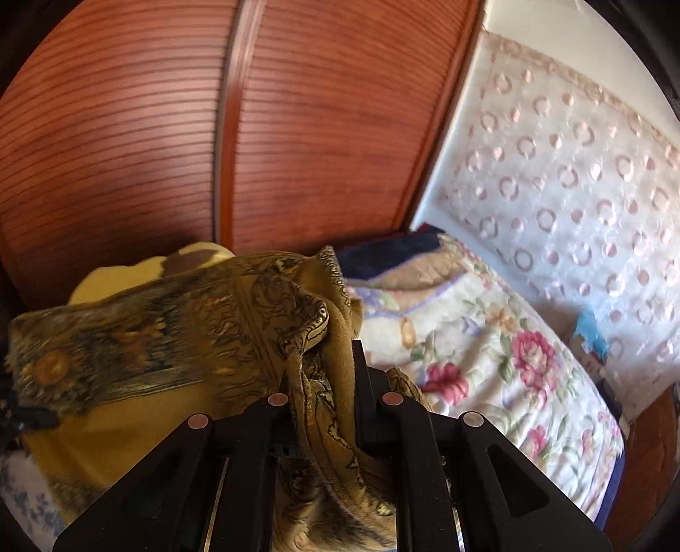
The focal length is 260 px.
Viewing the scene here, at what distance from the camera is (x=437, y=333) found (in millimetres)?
661

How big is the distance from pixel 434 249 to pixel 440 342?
0.386 metres

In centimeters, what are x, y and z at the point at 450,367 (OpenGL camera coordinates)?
(29.6, -21.5, -59.0)

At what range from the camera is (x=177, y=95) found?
1.122 feet

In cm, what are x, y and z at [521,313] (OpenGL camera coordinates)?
(73.5, -12.4, -82.2)

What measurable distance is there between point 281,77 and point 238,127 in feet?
0.461

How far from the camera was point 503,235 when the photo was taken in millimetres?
1440

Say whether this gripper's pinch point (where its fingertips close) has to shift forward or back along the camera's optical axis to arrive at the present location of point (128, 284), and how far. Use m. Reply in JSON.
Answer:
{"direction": "forward", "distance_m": 0.172}

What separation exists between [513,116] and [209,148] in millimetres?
1713

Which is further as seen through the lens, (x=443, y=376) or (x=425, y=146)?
(x=425, y=146)

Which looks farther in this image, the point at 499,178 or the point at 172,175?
the point at 499,178

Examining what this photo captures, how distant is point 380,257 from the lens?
0.756m

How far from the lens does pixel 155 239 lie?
519 millimetres

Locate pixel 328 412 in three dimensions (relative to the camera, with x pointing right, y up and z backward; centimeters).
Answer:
(-0.1, -4.1, -7.5)

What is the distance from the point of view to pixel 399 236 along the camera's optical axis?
35.64 inches

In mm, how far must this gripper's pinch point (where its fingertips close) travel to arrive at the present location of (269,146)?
532

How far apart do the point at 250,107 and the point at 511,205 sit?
5.251 ft

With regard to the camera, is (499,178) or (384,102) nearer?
(384,102)

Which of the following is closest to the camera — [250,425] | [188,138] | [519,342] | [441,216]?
[250,425]

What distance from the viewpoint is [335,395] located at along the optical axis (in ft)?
0.269

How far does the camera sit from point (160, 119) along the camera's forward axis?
1.167ft

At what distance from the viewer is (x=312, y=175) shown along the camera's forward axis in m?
0.637

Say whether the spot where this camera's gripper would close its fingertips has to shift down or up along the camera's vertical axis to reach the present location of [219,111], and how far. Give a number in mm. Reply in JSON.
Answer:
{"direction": "up", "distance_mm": 377}

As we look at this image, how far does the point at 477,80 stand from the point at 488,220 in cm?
101.9

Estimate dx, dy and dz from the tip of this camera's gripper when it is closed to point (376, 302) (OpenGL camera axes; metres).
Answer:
(0.099, -0.011, -0.469)

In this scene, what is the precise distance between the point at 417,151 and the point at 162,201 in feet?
2.577

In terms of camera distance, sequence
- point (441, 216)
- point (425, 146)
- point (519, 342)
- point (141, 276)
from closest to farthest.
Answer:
point (141, 276) < point (519, 342) < point (425, 146) < point (441, 216)
